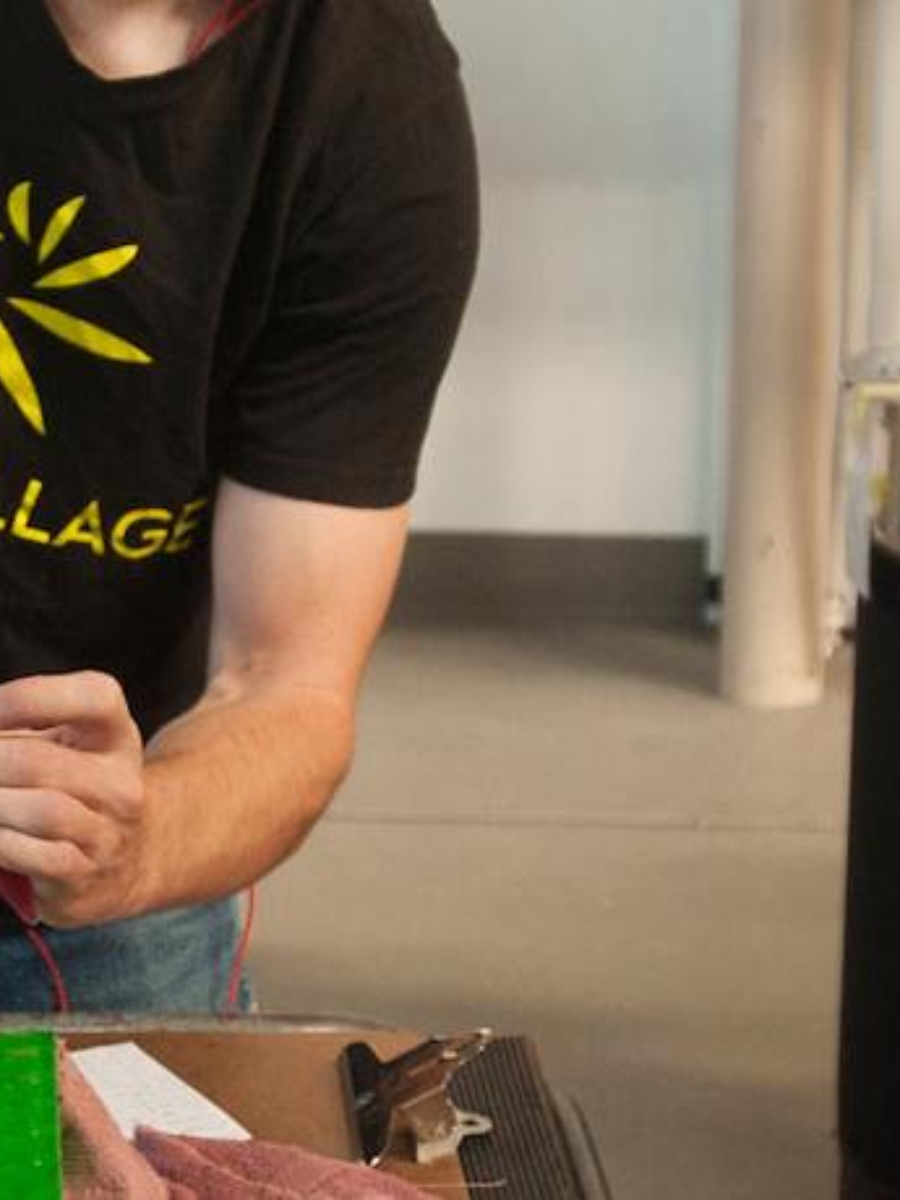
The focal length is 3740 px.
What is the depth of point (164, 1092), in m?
1.396
